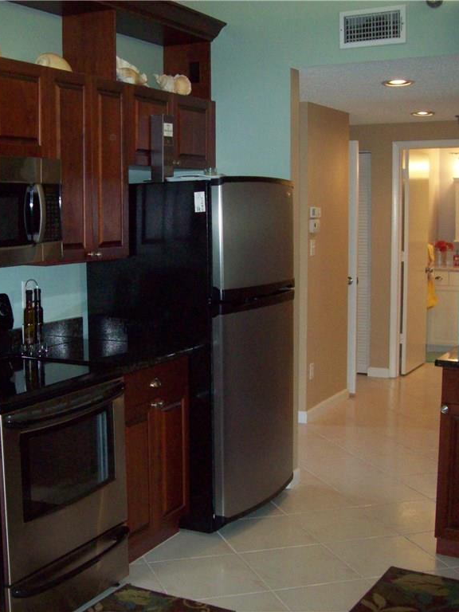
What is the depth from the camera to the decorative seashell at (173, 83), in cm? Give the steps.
Edge pixels: (155, 80), (191, 86)
True span parallel to the image plane ≈ 19.0 cm
Apparent span = √((191 − 155)² + (86 − 80)²) = 36 px
Focal length ≈ 850 px
Distance from the camera = focal length × true span / apparent span = 850 × 19.0 / 36 = 448.6 cm
